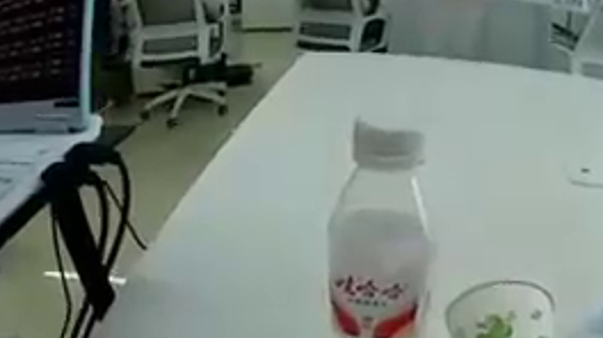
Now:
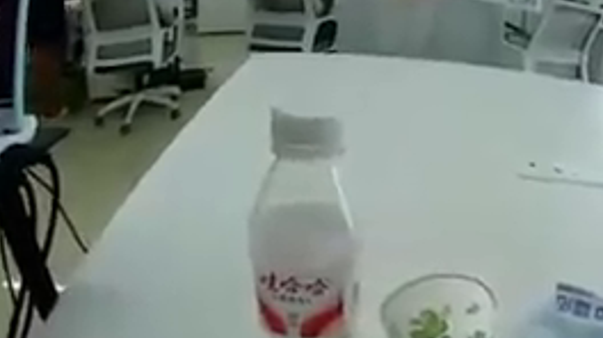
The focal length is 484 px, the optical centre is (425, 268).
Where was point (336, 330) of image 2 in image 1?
[407, 333]
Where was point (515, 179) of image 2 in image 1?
[568, 184]
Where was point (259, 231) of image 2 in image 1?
[337, 237]
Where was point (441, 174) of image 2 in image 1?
[497, 178]
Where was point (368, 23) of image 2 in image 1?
[417, 23]
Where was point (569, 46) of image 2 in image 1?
out of view
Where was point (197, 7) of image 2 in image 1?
[241, 4]
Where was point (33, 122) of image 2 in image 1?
[98, 120]
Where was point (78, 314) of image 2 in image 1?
[137, 308]
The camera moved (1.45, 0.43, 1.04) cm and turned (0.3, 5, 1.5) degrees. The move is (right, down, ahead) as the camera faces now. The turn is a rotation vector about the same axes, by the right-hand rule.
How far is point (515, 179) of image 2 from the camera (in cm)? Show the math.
Match in image 1: (568, 184)
Lens distortion: too large to triangulate
Depth ~ 56.8 cm
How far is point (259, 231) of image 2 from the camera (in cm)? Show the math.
Match in image 1: (337, 237)
Lens distortion: too large to triangulate
Depth ~ 20.6 cm
